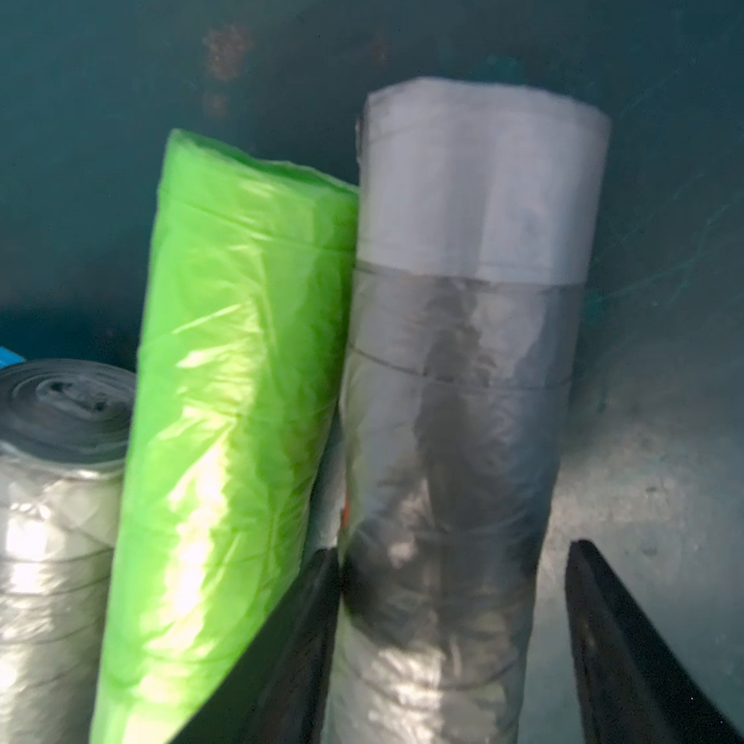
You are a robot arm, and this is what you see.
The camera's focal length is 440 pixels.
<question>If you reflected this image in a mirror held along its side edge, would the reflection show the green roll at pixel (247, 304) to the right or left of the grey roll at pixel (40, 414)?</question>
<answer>left</answer>
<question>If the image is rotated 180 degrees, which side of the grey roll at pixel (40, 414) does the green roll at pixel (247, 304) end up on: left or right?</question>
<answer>left</answer>
